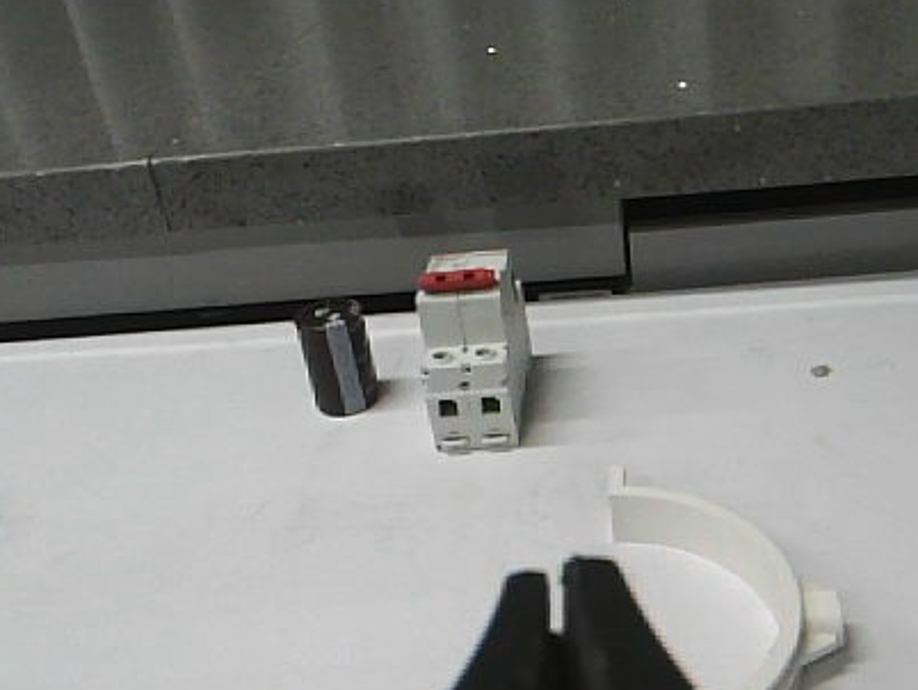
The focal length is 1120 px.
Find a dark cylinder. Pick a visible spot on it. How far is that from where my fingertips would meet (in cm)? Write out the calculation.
Where the fingertips would meet: at (578, 654), depth ≈ 11.7 cm
Dark cylinder: at (332, 325), depth ≈ 48.6 cm
Forward = object depth - fingertip depth = 48.6 - 11.7 = 36.9 cm
Right of the fingertips ≈ -9.7 cm
Down from the fingertips ≈ -4.1 cm
Straight-line distance = √(forward² + right² + down²) = √(36.9² + (-9.7)² + (-4.1)²) = 38.4 cm
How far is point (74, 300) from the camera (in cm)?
61.8
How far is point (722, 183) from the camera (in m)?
0.531
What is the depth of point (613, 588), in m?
0.105
